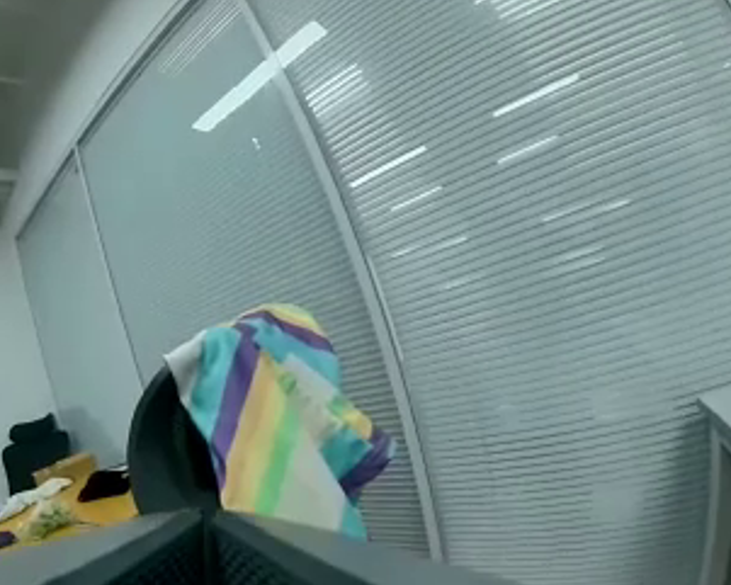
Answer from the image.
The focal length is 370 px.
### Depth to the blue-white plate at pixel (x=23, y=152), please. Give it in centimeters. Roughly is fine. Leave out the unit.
blue-white plate not found

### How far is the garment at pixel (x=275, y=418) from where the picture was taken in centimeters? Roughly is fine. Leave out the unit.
29

